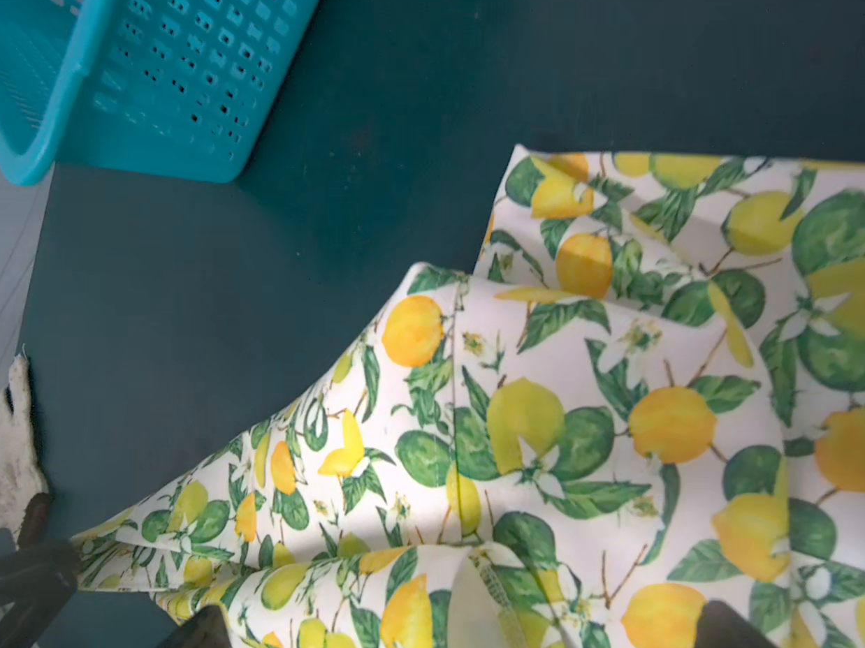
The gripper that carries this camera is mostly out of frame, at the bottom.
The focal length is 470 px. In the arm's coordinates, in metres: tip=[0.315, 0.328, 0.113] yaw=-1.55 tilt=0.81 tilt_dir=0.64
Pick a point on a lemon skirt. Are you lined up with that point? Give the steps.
Lemon skirt: at (638, 424)
Where the gripper would land if it went straight down: (552, 566)
Error right in the image ≈ 0.027 m
Error up in the image ≈ 0.040 m
Image right, in the arm's axes = (cos(yaw), sin(yaw)) = (cos(-1.55), sin(-1.55)) = (0.021, -1.000)
Image up, in the arm's axes = (-sin(yaw), cos(yaw)) = (1.000, 0.021)
Move = error right × image right + error up × image up = 0.027 × (0.021, -1.000) + 0.040 × (1.000, 0.021) = (0.041, -0.026) m
Target = tip + move = (0.315, 0.328) + (0.041, -0.026) = (0.356, 0.302) m
Length of the move = √(0.041² + (-0.026)²) = 0.049 m
Lined up (within 0.02 m)? 0.049 ≥ 0.02, so no
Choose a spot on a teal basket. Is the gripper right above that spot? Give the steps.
Teal basket: at (117, 63)
Where the gripper would land if it went straight down: (552, 566)
Error right in the image ≈ -0.178 m
Error up in the image ≈ 0.198 m
Image right, in the arm's axes = (cos(yaw), sin(yaw)) = (cos(-1.55), sin(-1.55)) = (0.021, -1.000)
Image up, in the arm's axes = (-sin(yaw), cos(yaw)) = (1.000, 0.021)
Move = error right × image right + error up × image up = -0.178 × (0.021, -1.000) + 0.198 × (1.000, 0.021) = (0.194, 0.182) m
Target = tip + move = (0.315, 0.328) + (0.194, 0.182) = (0.509, 0.510) m
Length of the move = √(0.194² + 0.182²) = 0.266 m
Lined up (within 0.02 m)? 0.266 ≥ 0.02, so no
